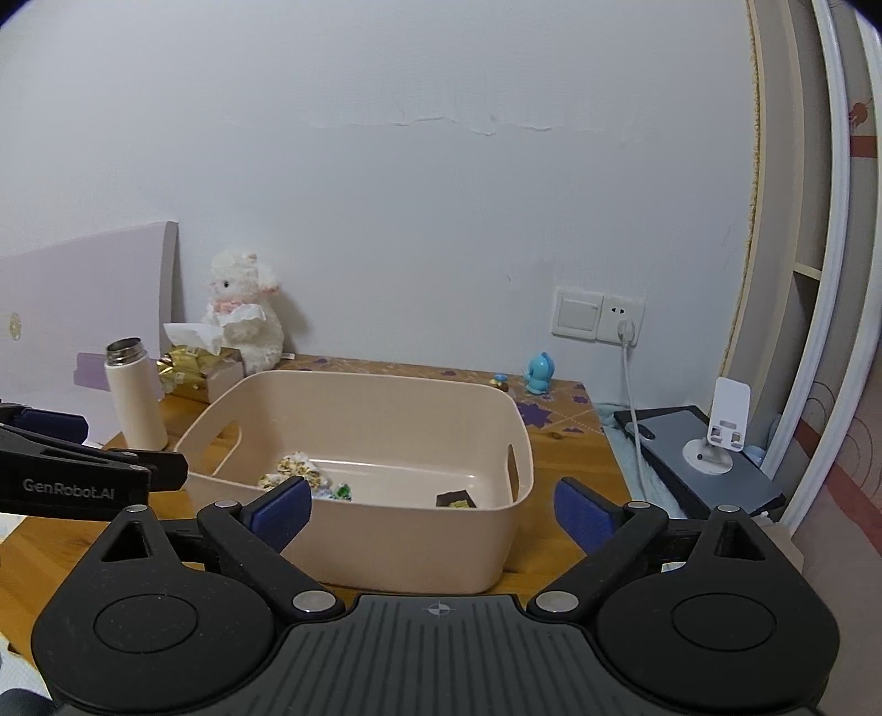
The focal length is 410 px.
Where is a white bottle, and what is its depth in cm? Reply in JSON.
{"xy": [133, 376], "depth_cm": 40.8}
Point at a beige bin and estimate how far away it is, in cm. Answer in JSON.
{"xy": [405, 441], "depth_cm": 47.1}
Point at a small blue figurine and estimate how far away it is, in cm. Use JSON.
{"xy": [540, 369], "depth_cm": 68.4}
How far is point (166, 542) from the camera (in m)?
0.065
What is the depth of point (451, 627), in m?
0.052
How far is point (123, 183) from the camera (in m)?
0.663
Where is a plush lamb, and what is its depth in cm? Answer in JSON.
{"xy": [243, 287], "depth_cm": 65.0}
